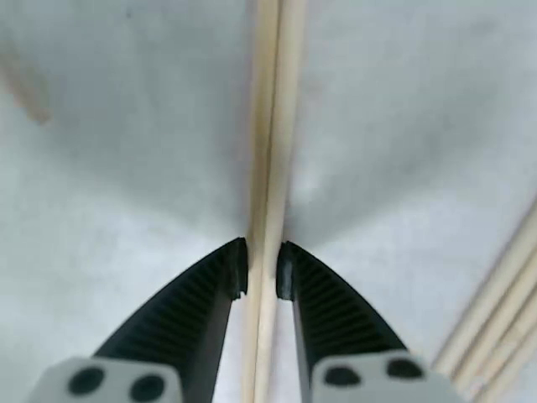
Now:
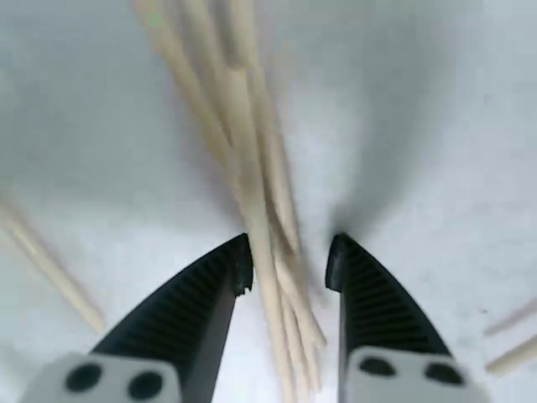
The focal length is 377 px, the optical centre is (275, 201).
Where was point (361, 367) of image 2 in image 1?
on the gripper
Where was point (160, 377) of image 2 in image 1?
on the gripper
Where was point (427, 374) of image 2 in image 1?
on the gripper
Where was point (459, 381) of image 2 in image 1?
on the gripper
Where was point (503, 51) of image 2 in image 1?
out of view
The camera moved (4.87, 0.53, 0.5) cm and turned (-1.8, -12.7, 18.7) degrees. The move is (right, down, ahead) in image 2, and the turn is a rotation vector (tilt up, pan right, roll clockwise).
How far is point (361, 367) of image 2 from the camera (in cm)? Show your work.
In image 1: it moves with the camera, so can't triangulate
Estimated depth: about 7.4 cm
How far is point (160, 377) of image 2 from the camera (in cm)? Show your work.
In image 1: it moves with the camera, so can't triangulate
Estimated depth: about 7.3 cm
